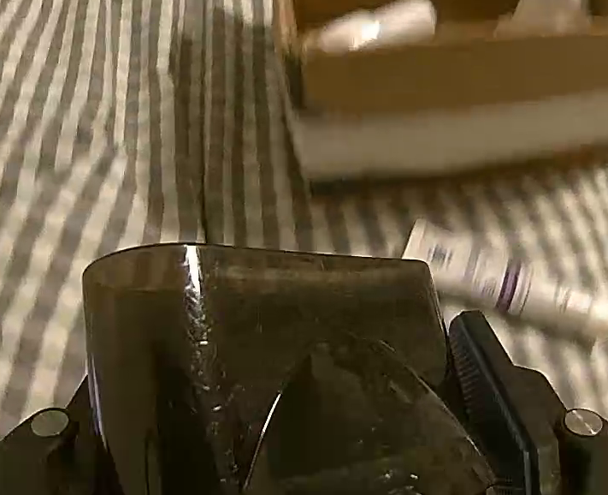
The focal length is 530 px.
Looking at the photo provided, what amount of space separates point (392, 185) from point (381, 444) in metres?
0.229

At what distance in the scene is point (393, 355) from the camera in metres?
0.085

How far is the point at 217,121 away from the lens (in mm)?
326

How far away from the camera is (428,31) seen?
0.340 m

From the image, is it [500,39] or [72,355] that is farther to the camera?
[500,39]

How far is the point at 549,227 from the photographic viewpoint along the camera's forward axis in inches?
11.00

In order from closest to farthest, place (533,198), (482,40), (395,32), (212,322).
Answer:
(212,322) → (482,40) → (533,198) → (395,32)

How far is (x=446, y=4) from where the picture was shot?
38.6 centimetres

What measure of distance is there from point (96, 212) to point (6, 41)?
0.584 feet

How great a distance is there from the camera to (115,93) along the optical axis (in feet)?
1.028

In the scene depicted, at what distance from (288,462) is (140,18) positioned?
15.02 inches

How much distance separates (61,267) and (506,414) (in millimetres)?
193

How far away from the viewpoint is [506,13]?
15.48 inches

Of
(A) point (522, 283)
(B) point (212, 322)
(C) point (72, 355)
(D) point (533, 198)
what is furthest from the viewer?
(D) point (533, 198)

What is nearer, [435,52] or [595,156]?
[435,52]

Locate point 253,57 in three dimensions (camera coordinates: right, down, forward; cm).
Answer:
(-3.7, -13.5, 36.1)

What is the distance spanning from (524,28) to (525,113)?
5.2 centimetres

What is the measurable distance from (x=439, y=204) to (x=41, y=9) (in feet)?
1.083

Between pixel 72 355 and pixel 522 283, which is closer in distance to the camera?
pixel 72 355

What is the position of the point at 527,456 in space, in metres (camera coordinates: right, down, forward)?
(0.034, 0.033, 0.072)

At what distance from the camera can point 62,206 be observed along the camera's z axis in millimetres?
234

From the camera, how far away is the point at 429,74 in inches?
8.78

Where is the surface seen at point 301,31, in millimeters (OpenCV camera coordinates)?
(-3, -171, 395)
